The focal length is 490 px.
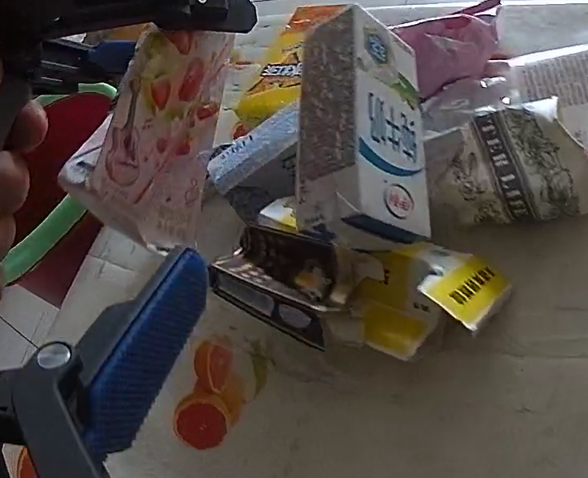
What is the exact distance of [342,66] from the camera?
214 millimetres

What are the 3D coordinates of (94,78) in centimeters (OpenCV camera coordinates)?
(-11.0, -7.7, 23.9)

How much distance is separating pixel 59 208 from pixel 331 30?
0.912 feet

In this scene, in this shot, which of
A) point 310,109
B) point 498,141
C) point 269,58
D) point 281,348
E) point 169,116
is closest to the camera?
point 169,116

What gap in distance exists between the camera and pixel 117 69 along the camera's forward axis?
239 millimetres

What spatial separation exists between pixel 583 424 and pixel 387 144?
164mm

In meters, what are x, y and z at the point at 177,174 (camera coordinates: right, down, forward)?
(-0.051, -0.025, 0.209)

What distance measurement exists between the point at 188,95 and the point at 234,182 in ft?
0.341

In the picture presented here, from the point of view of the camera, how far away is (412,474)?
221 mm

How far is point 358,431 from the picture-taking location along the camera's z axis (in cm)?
24.3

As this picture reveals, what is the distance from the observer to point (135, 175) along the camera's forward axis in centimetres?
18.8

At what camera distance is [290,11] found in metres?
1.319

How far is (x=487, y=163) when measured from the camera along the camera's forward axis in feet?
0.790

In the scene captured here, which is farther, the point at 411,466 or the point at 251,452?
the point at 251,452

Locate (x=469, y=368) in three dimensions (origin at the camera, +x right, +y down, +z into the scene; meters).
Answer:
(0.084, 0.070, 0.236)

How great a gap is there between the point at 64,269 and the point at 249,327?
21.1cm

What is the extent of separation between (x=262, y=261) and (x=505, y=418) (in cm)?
15.0

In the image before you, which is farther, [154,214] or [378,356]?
[378,356]

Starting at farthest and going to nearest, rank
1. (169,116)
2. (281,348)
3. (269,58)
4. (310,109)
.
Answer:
(269,58) > (281,348) > (310,109) > (169,116)

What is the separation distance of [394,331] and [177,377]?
0.150m

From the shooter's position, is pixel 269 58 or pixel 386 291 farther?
pixel 269 58

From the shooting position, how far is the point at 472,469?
21.0 cm

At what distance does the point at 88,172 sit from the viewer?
0.170 meters
